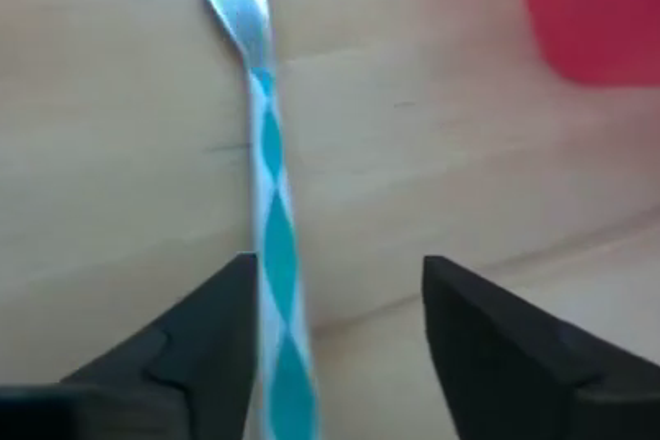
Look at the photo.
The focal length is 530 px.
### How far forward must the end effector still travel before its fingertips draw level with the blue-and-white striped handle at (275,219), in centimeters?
3.5

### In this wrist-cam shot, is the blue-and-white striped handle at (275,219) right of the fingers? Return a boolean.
False

